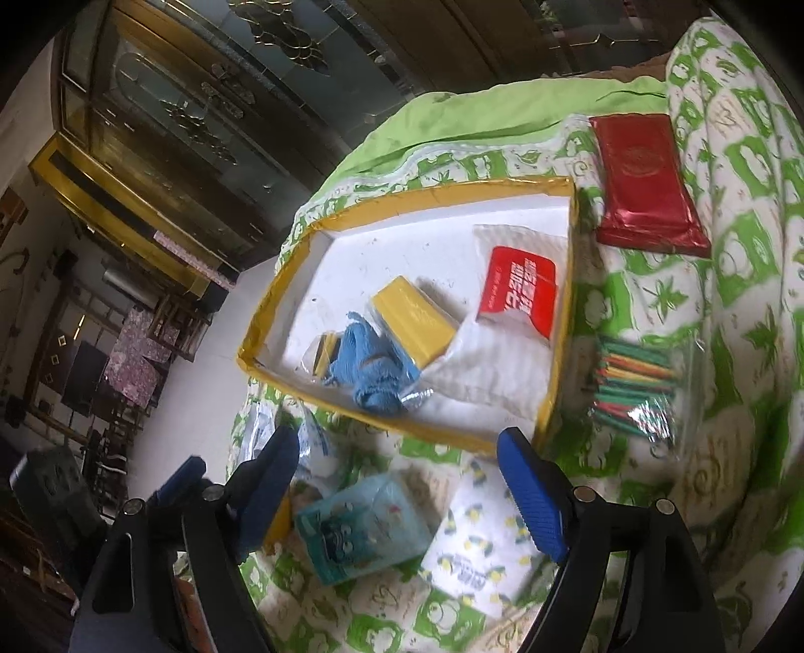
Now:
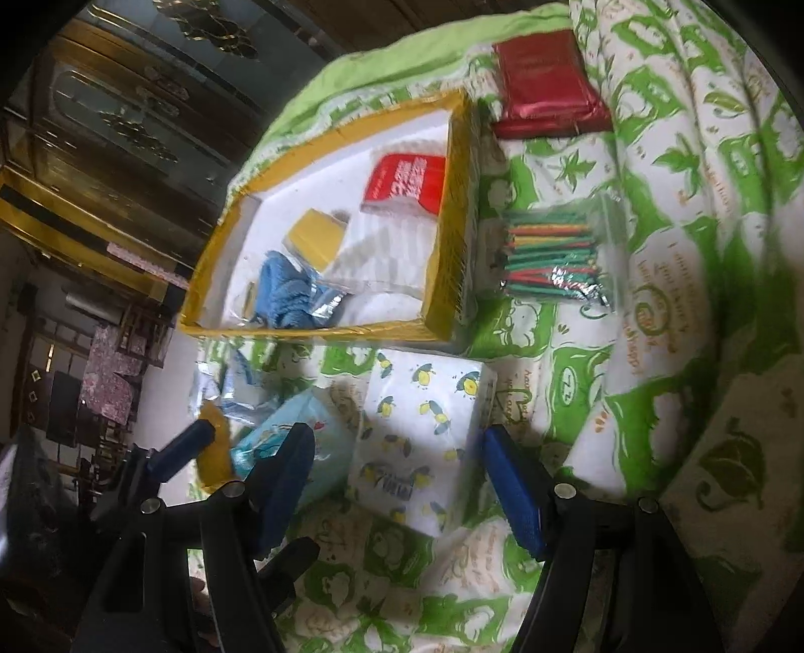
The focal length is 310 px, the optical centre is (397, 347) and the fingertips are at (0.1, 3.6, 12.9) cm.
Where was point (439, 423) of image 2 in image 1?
[521, 535]
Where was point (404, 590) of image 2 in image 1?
[450, 651]
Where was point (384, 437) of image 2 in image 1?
[467, 537]
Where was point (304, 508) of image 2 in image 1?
[364, 575]
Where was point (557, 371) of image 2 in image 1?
[620, 498]
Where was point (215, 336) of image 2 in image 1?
[282, 386]
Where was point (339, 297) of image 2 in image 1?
[433, 390]
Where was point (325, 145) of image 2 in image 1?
[414, 201]
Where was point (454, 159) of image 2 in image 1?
[571, 281]
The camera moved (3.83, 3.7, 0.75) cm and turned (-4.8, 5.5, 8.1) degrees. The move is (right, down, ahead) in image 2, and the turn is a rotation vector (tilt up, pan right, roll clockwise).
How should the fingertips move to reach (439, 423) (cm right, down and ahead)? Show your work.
Same point in image 1: (521, 535)
Lens distortion: too large to triangulate
Depth by eye ≈ 11.5 cm
Right of the camera = (x - centre x) · depth / focal length = (439 - 397) · 11.5 / 310 = 1.6 cm
Down from the camera = (y - centre y) · depth / focal length = (423 - 347) · 11.5 / 310 = 2.8 cm
Offset = (right, down, depth) - fingertips = (1.6, 2.8, 11.5) - (0.1, 3.6, 12.9) = (1.5, -0.8, -1.4) cm
Would the fingertips close on that exact spot? maybe
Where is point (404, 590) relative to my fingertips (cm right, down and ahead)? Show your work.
Same point in image 1: (450, 651)
Lens distortion: too large to triangulate
Depth by eye ≈ 11.6 cm
Right of the camera ≈ 0.3 cm
Down from the camera ≈ 11.8 cm
Offset = (right, down, depth) - fingertips = (0.3, 11.8, 11.6) - (0.1, 3.6, 12.9) = (0.2, 8.2, -1.3) cm
Would the fingertips close on that exact spot? no
